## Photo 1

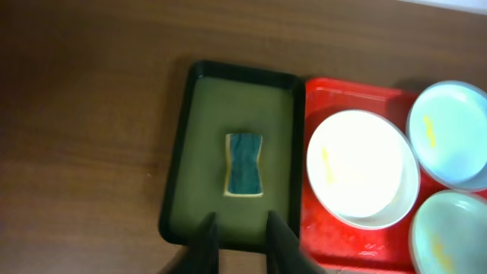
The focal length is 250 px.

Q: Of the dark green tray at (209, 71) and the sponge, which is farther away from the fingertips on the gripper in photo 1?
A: the dark green tray
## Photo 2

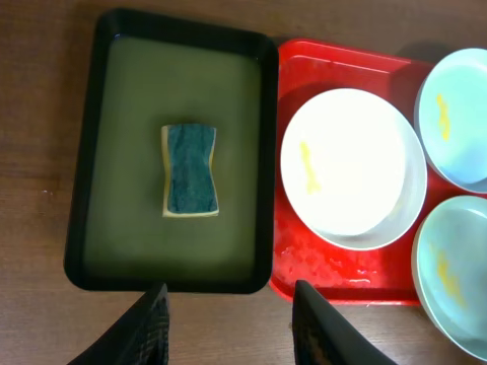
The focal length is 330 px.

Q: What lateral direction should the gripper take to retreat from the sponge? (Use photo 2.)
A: right
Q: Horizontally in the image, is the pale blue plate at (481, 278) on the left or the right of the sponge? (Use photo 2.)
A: right
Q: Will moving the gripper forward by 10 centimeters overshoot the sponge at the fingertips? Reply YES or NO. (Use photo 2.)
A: NO
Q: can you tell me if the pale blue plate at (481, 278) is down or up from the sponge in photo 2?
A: down
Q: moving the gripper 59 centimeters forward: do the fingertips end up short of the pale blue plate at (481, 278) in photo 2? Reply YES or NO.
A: NO
